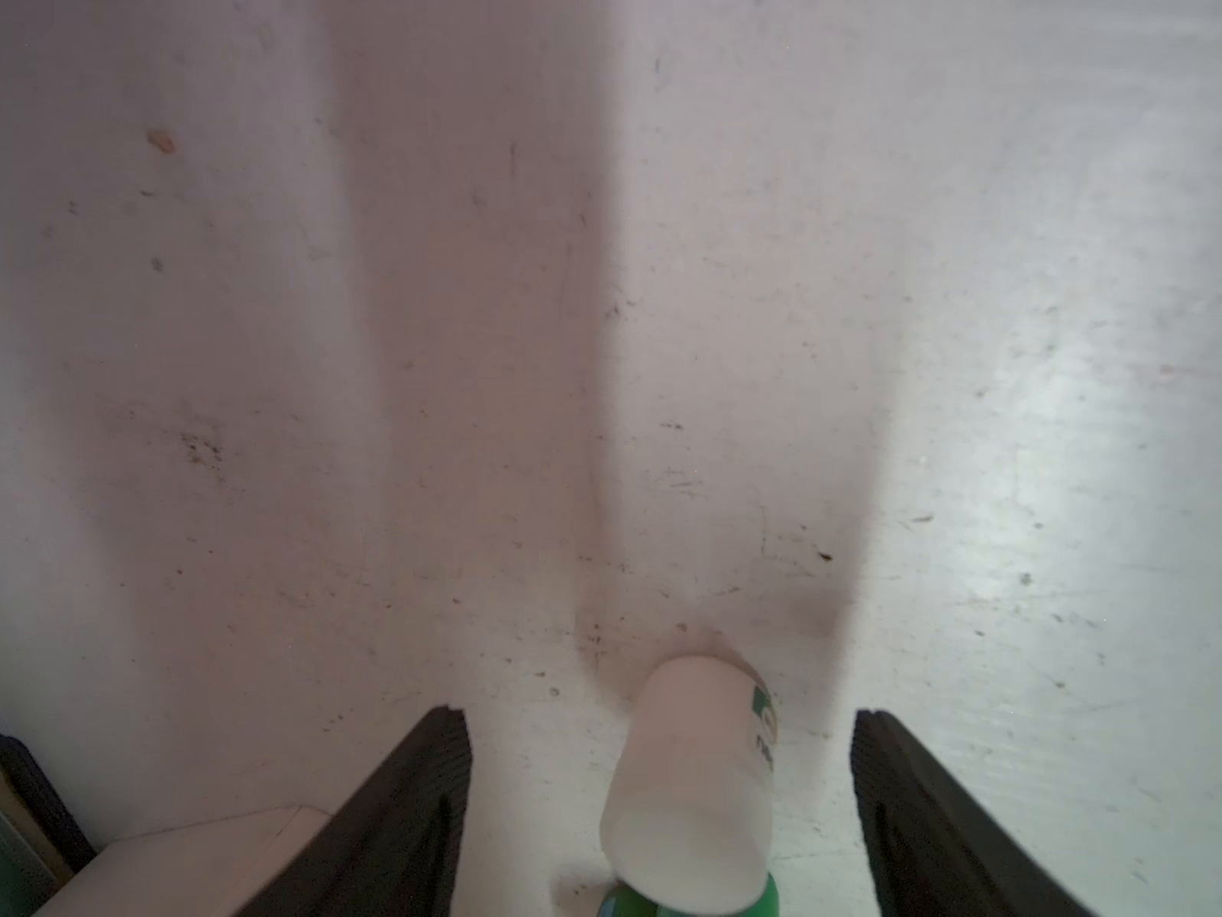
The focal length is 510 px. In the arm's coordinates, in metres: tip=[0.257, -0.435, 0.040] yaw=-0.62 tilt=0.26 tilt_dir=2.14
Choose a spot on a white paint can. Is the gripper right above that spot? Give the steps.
White paint can: at (690, 795)
Going straight down, the gripper lands at: (678, 728)
Offset right in the picture: about 0.004 m
Offset up in the picture: about -0.004 m
Picture right, in the arm's axes = (cos(yaw), sin(yaw)) = (cos(-0.62), sin(-0.62)) = (0.814, -0.581)
Picture up, in the arm's axes = (-sin(yaw), cos(yaw)) = (0.581, 0.814)
Move = offset right * picture right + offset up * picture up = 0.004 * (0.814, -0.581) + (-0.004) * (0.581, 0.814) = (0.001, -0.006) m
Target = tip + move = (0.257, -0.435) + (0.001, -0.006) = (0.258, -0.441) m
Length of the move = sqrt(0.001^2 + (-0.006)^2) = 0.006 m
Lined up (within 0.02 m)? 0.006 < 0.02, so yes
